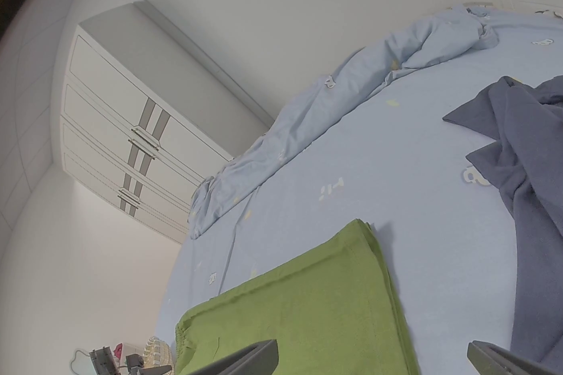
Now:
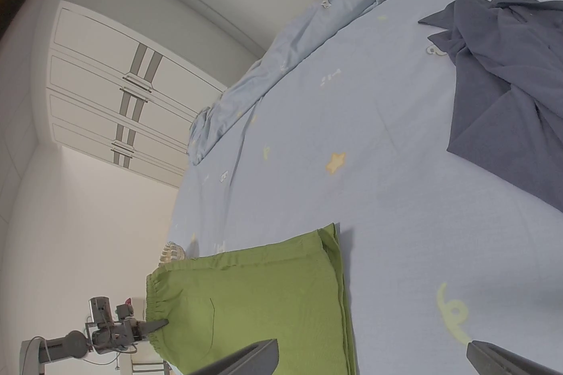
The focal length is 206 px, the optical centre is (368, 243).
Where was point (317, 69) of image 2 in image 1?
[317, 169]
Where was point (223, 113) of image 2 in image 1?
[222, 193]
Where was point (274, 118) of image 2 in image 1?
[265, 228]
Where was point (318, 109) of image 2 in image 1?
[313, 242]
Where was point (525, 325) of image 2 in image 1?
out of view
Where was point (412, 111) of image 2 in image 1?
[446, 301]
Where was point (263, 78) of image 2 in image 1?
[261, 164]
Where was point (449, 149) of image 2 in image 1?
out of view
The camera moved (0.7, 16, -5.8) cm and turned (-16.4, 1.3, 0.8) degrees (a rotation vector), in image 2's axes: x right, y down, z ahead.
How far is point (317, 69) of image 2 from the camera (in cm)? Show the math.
Same point in image 1: (317, 169)
Lens distortion: too large to triangulate
Depth by eye ≈ 38.5 cm
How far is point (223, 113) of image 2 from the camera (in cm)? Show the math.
Same point in image 1: (222, 193)
Lens distortion: too large to triangulate
Depth by eye ≈ 63.9 cm
